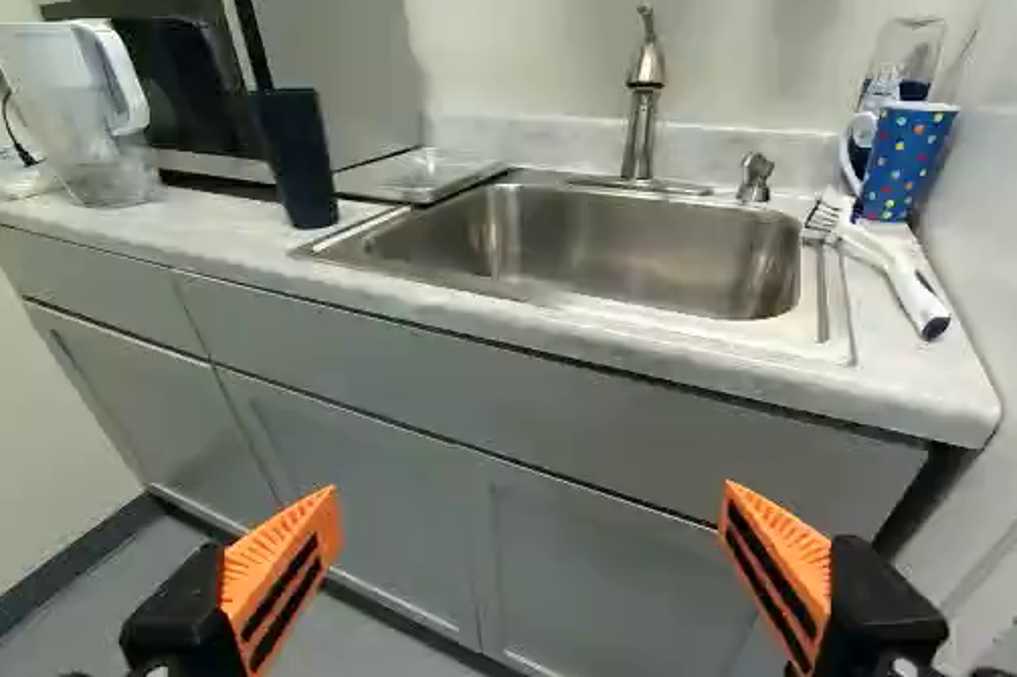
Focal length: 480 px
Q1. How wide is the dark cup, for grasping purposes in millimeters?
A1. 74 mm

